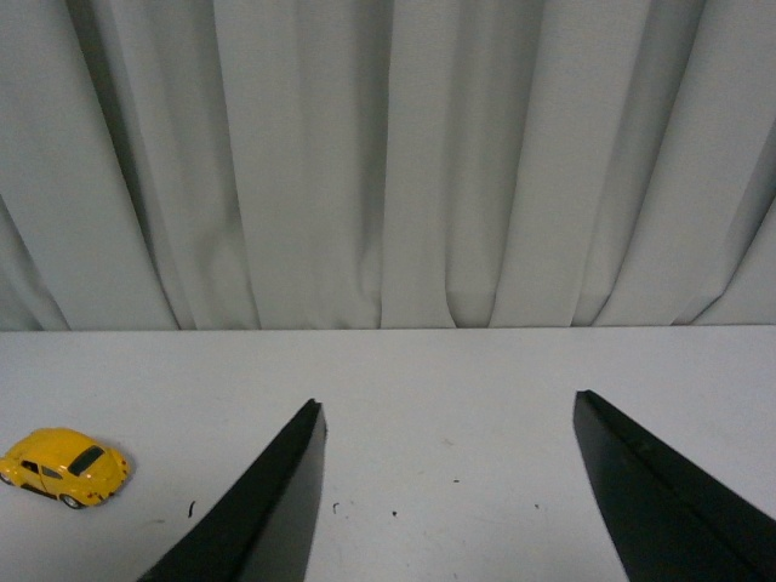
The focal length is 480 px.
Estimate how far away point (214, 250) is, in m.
0.51
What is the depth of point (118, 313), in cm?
56.4
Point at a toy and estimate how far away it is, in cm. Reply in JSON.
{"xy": [63, 464], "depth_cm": 35.6}
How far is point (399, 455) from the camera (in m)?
0.41
